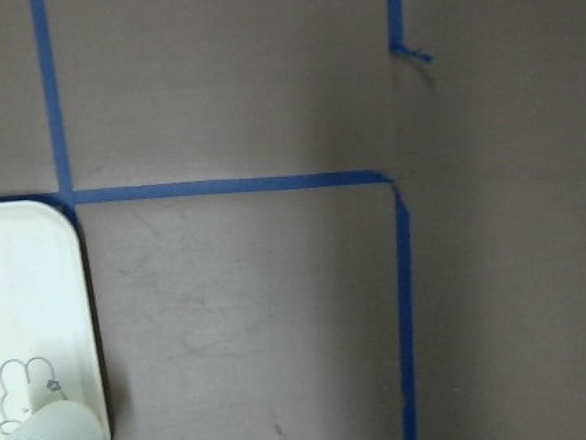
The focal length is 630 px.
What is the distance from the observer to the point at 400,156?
45.8 cm

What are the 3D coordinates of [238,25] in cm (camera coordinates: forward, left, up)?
(43.9, 3.7, 13.1)

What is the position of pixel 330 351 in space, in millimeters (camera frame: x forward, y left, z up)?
(480, -29, -100)

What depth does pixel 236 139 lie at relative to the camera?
0.451m

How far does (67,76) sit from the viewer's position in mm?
439

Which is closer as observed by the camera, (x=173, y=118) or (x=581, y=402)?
(x=173, y=118)

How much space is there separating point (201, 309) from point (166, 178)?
0.329ft

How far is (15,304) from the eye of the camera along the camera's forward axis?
46.4 cm

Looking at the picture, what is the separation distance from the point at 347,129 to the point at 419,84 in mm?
58

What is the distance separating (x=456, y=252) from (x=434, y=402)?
0.390ft

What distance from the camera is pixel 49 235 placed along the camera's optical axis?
1.494 ft

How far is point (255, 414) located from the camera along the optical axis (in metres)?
0.487

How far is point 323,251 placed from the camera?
46.7 cm

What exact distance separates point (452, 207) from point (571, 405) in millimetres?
185

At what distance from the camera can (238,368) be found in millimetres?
480

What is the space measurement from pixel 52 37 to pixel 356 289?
0.912ft

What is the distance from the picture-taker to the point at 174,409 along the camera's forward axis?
48.4 centimetres

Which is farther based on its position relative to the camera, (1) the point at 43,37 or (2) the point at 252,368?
(2) the point at 252,368

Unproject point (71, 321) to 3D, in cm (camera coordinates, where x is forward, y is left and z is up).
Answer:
(46.7, 16.7, -7.6)

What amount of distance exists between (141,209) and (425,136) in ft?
0.683
